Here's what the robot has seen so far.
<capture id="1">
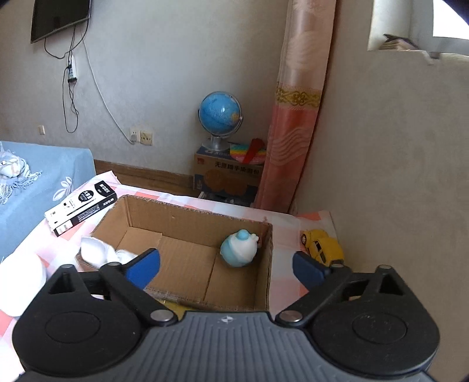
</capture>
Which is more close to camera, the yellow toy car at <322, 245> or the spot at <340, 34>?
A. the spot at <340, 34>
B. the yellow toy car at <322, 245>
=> B. the yellow toy car at <322, 245>
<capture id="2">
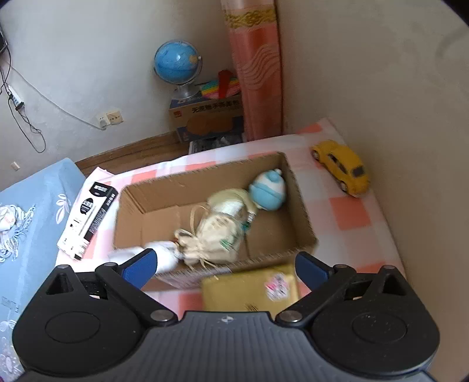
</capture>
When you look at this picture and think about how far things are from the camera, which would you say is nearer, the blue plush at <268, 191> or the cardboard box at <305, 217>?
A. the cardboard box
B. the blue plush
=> A. the cardboard box
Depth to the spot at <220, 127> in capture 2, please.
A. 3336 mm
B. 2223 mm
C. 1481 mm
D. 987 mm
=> D. 987 mm
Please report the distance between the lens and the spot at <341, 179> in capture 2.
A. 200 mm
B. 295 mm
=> B. 295 mm
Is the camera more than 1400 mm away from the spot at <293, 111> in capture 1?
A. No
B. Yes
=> A. No
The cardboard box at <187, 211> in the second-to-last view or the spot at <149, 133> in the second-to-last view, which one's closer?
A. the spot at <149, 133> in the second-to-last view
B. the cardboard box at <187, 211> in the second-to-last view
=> B. the cardboard box at <187, 211> in the second-to-last view
